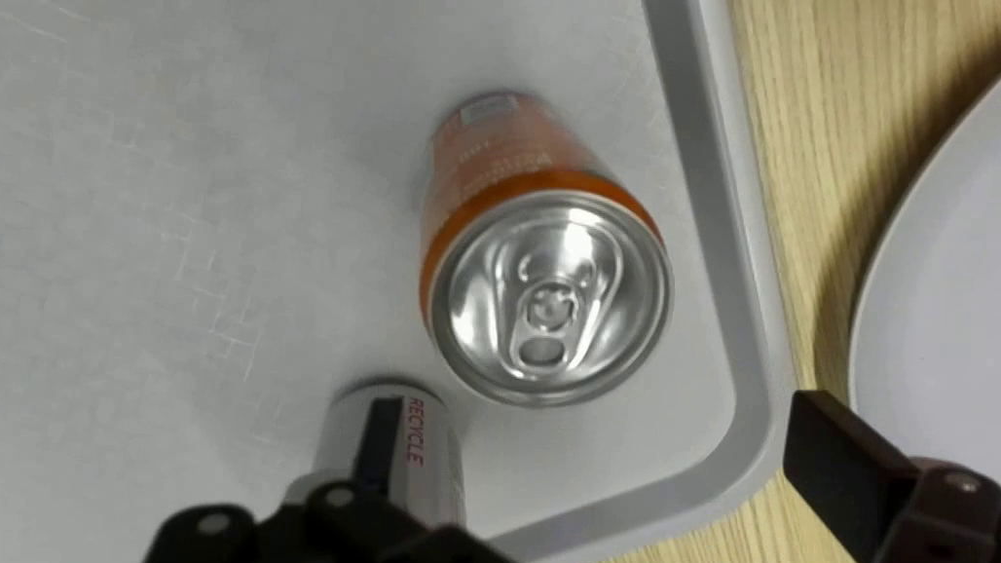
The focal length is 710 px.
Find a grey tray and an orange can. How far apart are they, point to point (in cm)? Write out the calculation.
Grey tray: pixel (129, 164), depth ≈ 23.6 cm
Orange can: pixel (545, 264), depth ≈ 15.5 cm
Difference across the image ≈ 13.5 cm
Depth difference = 23.6 - 15.5 = 8.1 cm
Straight-line distance = √(difference across the image² + depth difference²) = √(13.5² + 8.1²) = 15.7 cm
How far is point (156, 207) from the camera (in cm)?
24.4
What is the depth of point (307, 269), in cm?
25.8
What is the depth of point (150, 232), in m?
0.247
